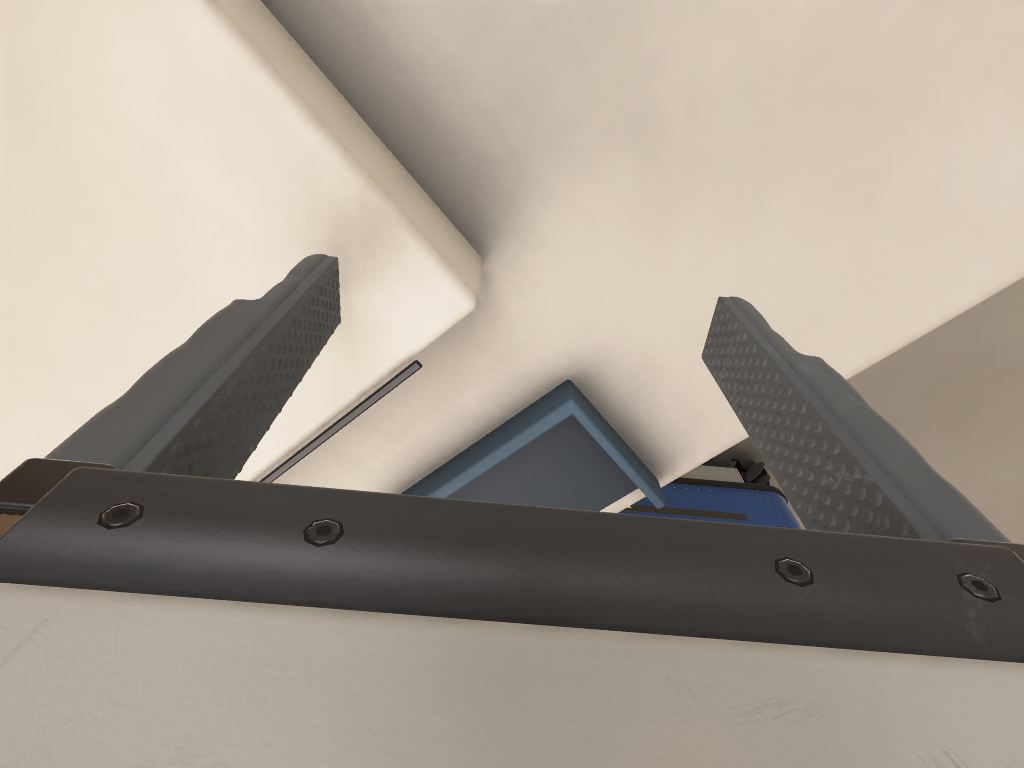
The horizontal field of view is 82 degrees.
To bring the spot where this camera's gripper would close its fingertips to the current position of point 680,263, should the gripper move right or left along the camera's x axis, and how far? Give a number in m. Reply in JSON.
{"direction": "right", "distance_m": 0.073}

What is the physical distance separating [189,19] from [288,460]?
0.542ft

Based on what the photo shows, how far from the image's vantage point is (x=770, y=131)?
247 mm

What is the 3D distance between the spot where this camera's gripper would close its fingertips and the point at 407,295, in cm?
4.9

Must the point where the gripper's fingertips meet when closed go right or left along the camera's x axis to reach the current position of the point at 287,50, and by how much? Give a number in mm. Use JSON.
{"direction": "left", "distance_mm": 86}

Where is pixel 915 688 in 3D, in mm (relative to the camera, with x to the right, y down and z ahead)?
(41, 31, 60)

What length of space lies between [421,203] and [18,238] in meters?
0.146

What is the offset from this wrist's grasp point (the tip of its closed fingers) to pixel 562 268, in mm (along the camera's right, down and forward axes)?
(18, -28, 70)

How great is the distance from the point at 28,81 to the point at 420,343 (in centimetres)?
15.0

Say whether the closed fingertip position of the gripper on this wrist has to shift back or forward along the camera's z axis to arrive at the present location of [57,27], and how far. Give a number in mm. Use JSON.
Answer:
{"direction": "back", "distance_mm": 24}

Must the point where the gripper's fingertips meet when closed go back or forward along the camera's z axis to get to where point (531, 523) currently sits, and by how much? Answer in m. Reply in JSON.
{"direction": "back", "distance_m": 0.129}

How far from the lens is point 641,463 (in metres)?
0.324

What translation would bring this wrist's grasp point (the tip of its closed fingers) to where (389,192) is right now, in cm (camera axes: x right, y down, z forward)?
(-4.9, -4.3, 0.7)

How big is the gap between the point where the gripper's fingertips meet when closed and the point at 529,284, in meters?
0.076

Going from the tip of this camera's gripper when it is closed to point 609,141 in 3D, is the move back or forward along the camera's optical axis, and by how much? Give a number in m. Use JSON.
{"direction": "forward", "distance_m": 0.043}

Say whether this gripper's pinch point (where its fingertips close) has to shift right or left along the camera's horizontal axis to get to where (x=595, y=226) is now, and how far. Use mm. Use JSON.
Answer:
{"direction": "right", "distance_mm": 32}

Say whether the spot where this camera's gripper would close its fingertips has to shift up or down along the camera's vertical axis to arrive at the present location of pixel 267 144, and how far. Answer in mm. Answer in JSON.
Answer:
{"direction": "up", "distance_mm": 54}

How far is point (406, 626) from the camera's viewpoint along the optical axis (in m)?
0.061

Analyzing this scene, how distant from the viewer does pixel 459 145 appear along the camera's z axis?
0.821 feet

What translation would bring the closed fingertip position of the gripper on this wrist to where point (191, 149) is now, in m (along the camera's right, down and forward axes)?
(-0.113, -0.053, -0.007)
